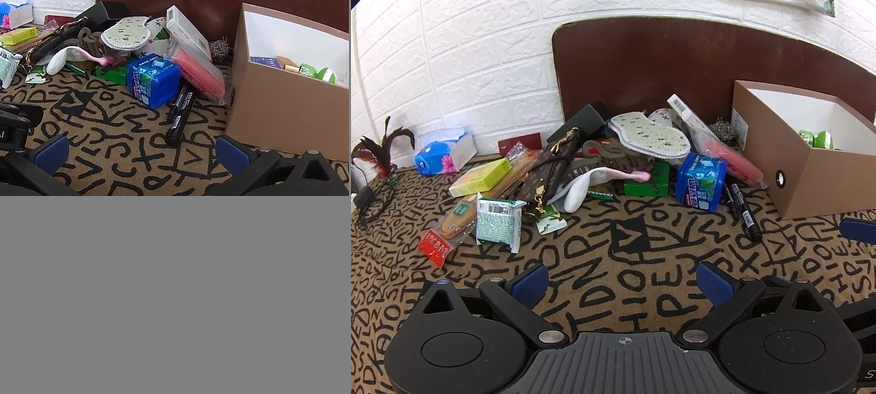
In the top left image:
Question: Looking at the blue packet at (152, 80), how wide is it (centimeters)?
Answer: Probably around 8.2 centimeters.

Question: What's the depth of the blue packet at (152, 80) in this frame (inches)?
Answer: I'd estimate 11.5 inches.

